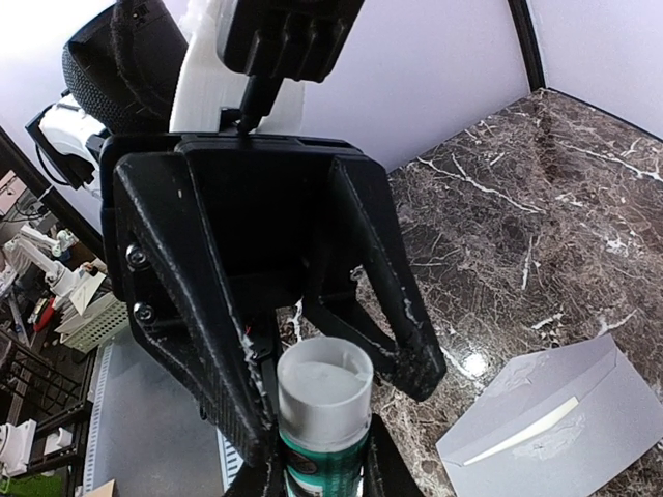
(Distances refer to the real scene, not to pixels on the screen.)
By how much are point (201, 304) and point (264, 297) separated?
6.4 centimetres

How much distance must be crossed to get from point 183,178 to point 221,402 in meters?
0.055

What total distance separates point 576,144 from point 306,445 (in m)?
0.632

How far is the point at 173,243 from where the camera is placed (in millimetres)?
75

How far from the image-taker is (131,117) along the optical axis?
0.150m

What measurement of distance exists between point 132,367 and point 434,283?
2.017ft

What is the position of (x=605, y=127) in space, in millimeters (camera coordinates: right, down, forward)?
(496, -212, 458)

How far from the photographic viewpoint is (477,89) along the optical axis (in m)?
0.642

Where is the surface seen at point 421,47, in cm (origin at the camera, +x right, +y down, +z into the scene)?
(18.6, -37.9, 57.5)

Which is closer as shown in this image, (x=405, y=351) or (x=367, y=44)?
(x=405, y=351)

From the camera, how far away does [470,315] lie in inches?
15.54

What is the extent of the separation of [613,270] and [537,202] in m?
0.160

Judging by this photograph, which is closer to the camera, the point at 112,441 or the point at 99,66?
the point at 99,66

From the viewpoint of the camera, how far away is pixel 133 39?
0.405 feet

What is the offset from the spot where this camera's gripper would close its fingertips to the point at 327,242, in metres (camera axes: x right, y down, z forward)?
(0.002, -0.054, 0.030)

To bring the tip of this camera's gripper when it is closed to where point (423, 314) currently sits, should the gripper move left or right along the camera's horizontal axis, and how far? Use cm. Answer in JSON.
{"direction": "right", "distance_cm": 2.5}

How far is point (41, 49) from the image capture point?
0.408 meters

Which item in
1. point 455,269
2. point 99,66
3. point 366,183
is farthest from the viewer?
point 455,269

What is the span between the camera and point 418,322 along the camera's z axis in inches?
3.31

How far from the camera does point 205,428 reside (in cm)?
45.9

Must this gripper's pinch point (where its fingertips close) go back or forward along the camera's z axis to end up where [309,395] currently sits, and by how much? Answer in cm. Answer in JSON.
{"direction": "back", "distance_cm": 2.6}

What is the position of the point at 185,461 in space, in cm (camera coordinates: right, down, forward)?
(-19.8, 31.0, 43.0)

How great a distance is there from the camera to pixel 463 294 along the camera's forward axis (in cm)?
41.9

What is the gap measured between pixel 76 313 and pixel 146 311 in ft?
2.641

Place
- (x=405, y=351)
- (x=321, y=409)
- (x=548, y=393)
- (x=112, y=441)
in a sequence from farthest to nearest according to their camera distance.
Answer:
(x=112, y=441)
(x=548, y=393)
(x=405, y=351)
(x=321, y=409)

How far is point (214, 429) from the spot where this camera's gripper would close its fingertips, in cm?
44.1

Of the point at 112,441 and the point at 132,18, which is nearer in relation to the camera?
the point at 132,18
